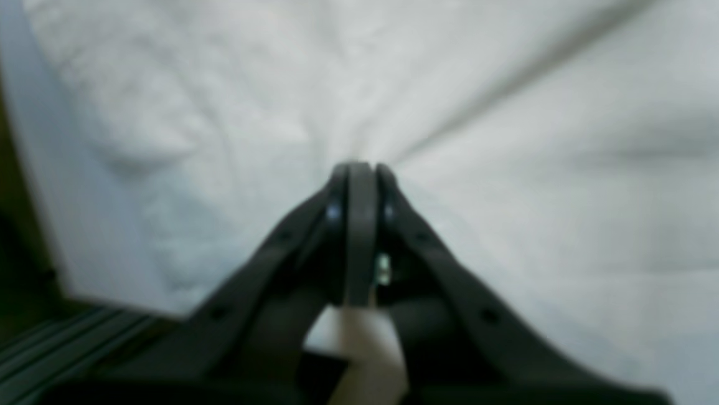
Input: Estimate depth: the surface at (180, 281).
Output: 6.5 inches
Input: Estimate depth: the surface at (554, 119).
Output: 4.1 inches
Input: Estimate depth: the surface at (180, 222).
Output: 6.2 inches
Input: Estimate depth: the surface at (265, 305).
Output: 2.7 inches
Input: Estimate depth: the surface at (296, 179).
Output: 5.4 inches
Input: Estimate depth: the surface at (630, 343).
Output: 4.2 inches
